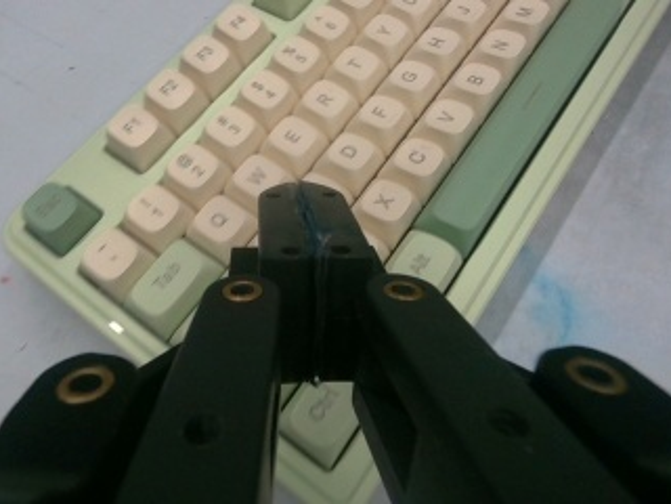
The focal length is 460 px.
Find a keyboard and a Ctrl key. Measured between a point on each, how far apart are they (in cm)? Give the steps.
Keyboard: at (422, 103), depth: about 15.2 cm
Ctrl key: at (61, 215), depth: about 14.0 cm
Offset in the image plane: about 12.2 cm
Depth offset = 15.2 - 14.0 = 1.2 cm
Distance = sqrt(offset in the image plane^2 + depth offset^2) = sqrt(12.2^2 + 1.2^2) = 12.3 cm
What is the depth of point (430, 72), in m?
0.154
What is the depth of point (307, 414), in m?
0.113
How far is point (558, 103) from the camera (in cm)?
14.7
